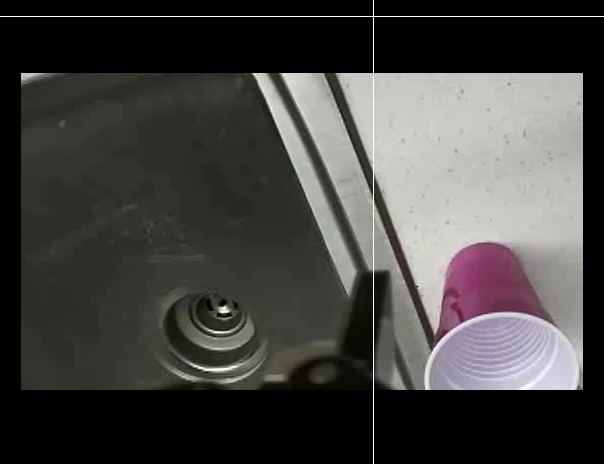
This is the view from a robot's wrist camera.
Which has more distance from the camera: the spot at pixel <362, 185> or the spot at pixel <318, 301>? spot at pixel <318, 301>
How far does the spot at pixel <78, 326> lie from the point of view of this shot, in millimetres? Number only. 751
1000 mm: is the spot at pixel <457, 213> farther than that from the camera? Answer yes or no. No.
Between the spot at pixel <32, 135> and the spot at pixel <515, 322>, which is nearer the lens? spot at pixel <515, 322>
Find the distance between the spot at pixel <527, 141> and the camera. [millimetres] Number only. 479
